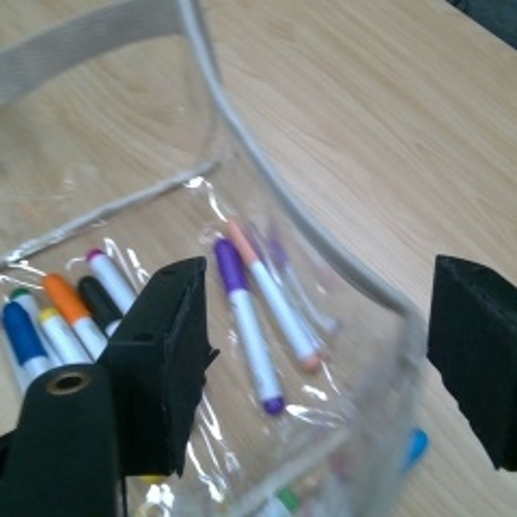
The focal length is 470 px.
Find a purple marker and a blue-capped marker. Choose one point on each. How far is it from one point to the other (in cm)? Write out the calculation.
Purple marker: at (268, 390), depth: about 30.8 cm
Blue-capped marker: at (31, 356), depth: about 30.6 cm
Offset across the image: about 15.7 cm
Depth offset = 30.8 - 30.6 = 0.2 cm
Distance = sqrt(offset across the image^2 + depth offset^2) = sqrt(15.7^2 + 0.2^2) = 15.7 cm
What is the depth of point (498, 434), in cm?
7.5
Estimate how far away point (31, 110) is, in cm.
42.1
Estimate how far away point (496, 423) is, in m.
0.076
